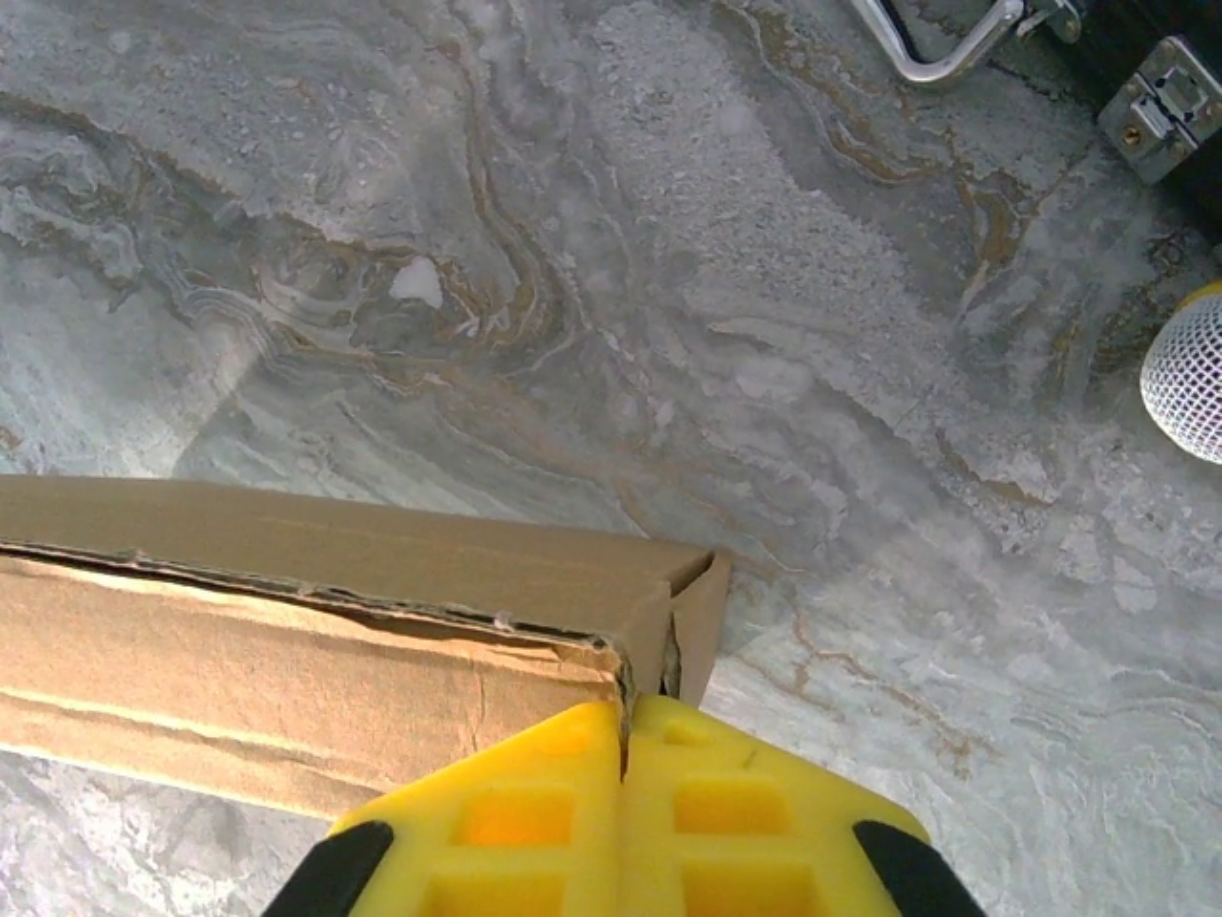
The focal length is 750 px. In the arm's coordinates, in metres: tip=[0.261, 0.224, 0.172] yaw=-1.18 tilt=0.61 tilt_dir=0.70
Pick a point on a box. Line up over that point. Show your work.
Box: at (281, 650)
Going straight down, the gripper lands at: (722, 630)
Gap right in the picture ≈ -0.055 m
Gap up in the picture ≈ 0.011 m (as if seen from straight overhead; perspective puts the point's pixel below the landing spot)
Picture right, in the arm's axes = (cos(yaw), sin(yaw)) = (cos(-1.18), sin(-1.18)) = (0.381, -0.925)
Picture up, in the arm's axes = (-sin(yaw), cos(yaw)) = (0.925, 0.381)
Move = gap right · picture right + gap up · picture up = -0.055 · (0.381, -0.925) + 0.011 · (0.925, 0.381) = (-0.011, 0.055) m
New position = tip + move = (0.261, 0.224) + (-0.011, 0.055) = (0.250, 0.279) m
Distance to move = √((-0.011)² + 0.055²) = 0.056 m
Already lined up (within 0.02 m)? 0.056 ≥ 0.02, so no
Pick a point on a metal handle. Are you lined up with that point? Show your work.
Metal handle: at (892, 33)
Going straight down, the gripper lands at: (722, 630)
Gap right in the picture ≈ 0.065 m
Gap up in the picture ≈ 0.191 m
Picture right, in the arm's axes = (cos(yaw), sin(yaw)) = (cos(-1.18), sin(-1.18)) = (0.381, -0.925)
Picture up, in the arm's axes = (-sin(yaw), cos(yaw)) = (0.925, 0.381)
Move = gap right · picture right + gap up · picture up = 0.065 · (0.381, -0.925) + 0.191 · (0.925, 0.381) = (0.201, 0.013) m
New position = tip + move = (0.261, 0.224) + (0.201, 0.013) = (0.462, 0.237) m
Distance to move = √(0.201² + 0.013²) = 0.201 m
Lined up (within 0.02 m)? 0.201 ≥ 0.02, so no
